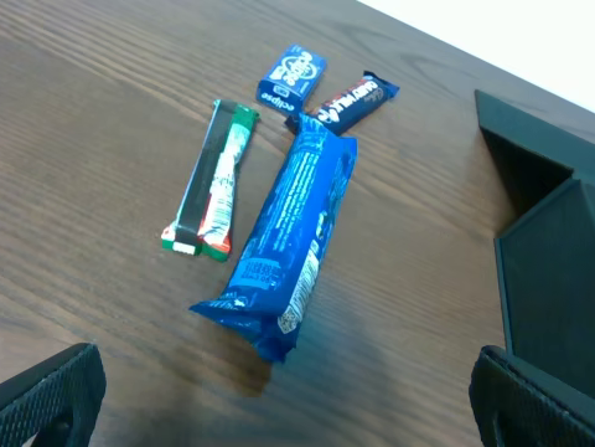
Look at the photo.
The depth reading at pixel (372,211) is 12.1 inches.
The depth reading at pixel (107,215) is 9.1 inches.
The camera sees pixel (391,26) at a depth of 20.7 inches.
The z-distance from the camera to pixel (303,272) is 8.0 inches.
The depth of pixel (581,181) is 10.8 inches.
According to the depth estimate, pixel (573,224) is 10.4 inches from the camera.
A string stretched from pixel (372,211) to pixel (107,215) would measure 7.3 inches.
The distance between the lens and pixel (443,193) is 13.8 inches.
